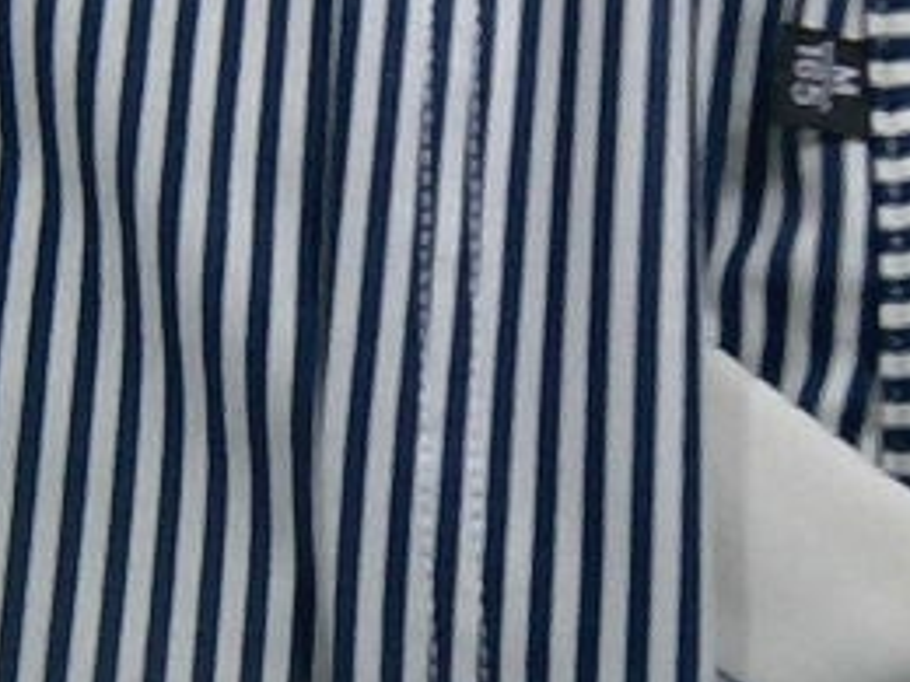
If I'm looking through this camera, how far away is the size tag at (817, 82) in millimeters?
~217 mm
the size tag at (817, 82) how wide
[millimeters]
~13 mm
